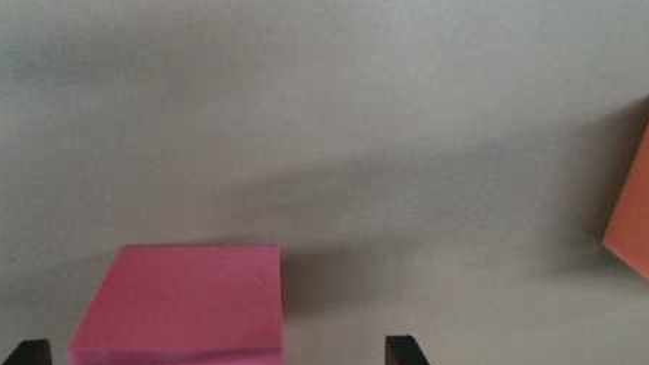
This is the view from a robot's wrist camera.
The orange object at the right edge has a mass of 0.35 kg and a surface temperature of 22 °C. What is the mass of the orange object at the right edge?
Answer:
0.35 kg
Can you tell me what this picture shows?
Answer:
A pink block and part of an orange block rest on a plain greyish surface, with two dark gripper tips showing at the bottom edge.
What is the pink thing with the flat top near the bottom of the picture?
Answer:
A pink block
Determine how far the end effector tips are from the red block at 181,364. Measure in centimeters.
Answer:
2.1cm.
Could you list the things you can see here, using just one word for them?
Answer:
Blocks
